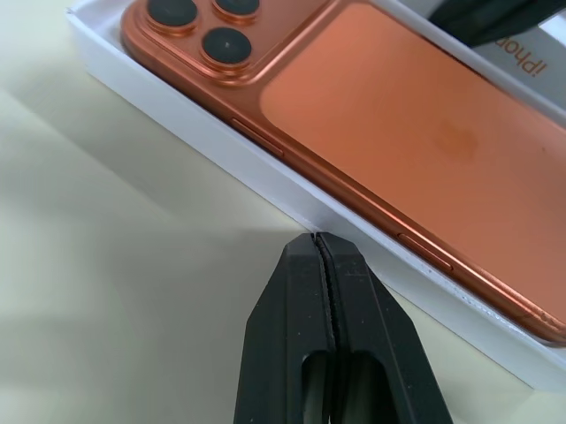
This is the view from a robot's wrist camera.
closer one? the white box seen at x=222, y=159 / point x=332, y=389
Reply in plain English.
Point x=332, y=389, it seems.
